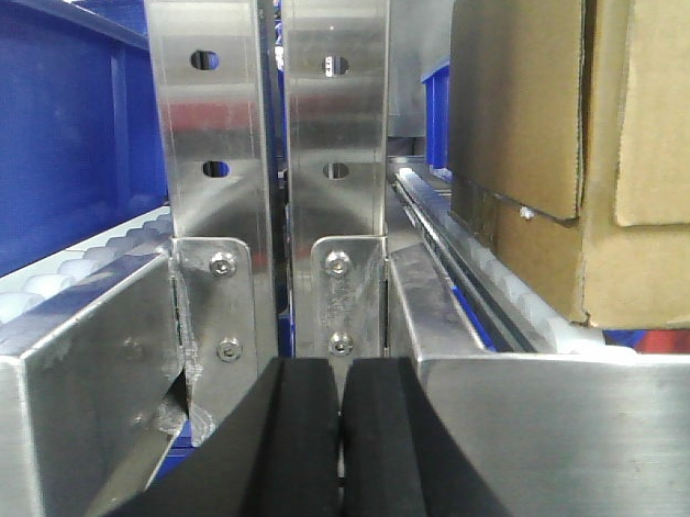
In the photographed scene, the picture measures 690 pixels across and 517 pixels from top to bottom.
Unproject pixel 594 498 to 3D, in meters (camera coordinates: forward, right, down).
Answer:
(0.161, 0.071, 0.069)

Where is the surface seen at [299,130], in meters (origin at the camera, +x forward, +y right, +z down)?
(0.247, -0.021, -0.059)

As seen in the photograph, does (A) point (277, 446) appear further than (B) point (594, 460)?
No

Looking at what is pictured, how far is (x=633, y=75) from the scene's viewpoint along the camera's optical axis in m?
0.213

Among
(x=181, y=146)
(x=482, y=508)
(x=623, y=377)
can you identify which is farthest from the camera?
(x=181, y=146)

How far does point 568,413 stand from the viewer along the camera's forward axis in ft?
0.506

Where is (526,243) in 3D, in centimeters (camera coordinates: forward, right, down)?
(32.7, 10.8, -0.9)

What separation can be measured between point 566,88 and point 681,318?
0.116 metres

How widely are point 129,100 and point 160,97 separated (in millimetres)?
274

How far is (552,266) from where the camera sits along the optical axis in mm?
284

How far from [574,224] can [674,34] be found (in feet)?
0.281

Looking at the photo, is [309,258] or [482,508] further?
[309,258]

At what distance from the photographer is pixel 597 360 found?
156 millimetres

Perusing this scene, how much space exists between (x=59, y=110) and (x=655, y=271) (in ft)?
1.266

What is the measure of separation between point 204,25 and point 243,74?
2.5 cm

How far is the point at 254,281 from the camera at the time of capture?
273mm

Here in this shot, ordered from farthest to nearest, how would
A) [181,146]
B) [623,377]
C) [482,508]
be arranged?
[181,146] → [623,377] → [482,508]

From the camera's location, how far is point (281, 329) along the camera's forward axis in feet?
0.958

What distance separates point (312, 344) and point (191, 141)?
0.121 metres

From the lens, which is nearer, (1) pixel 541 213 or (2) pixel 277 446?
(2) pixel 277 446

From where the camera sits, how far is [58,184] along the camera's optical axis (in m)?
0.388

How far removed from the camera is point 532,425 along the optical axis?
0.494 feet

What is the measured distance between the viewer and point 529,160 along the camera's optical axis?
0.299m
